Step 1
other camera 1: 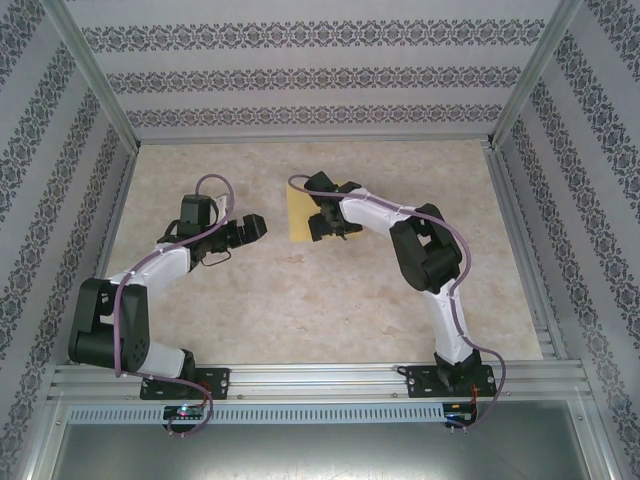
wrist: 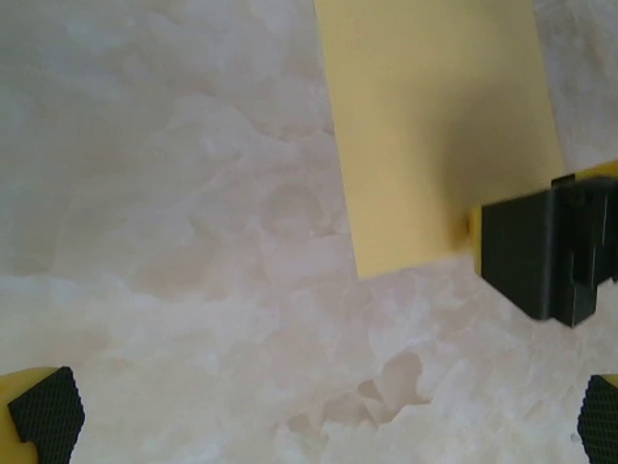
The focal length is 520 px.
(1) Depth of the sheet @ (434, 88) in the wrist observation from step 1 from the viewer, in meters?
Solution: 0.270 m
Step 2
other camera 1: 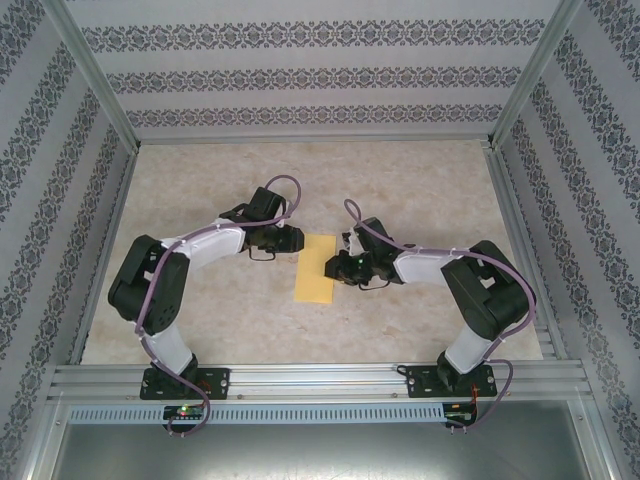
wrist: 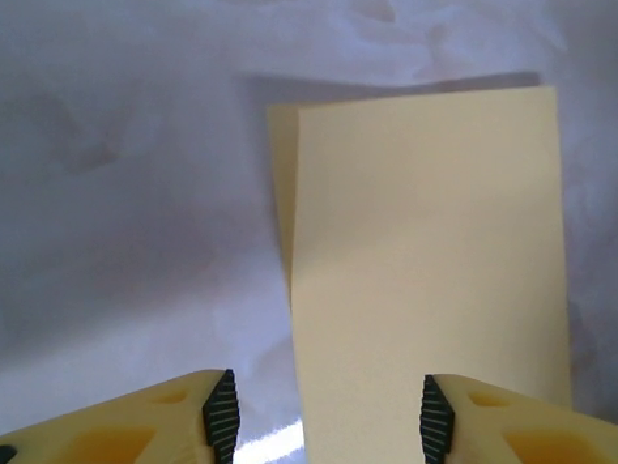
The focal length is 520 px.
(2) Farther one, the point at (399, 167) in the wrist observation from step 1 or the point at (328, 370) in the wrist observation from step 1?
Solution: the point at (399, 167) in the wrist observation from step 1
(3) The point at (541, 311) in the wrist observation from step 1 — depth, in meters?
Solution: 0.221 m
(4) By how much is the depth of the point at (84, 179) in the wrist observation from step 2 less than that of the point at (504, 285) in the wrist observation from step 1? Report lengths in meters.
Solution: 0.115 m
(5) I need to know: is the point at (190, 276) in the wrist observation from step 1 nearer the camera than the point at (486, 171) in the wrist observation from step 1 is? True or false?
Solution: true
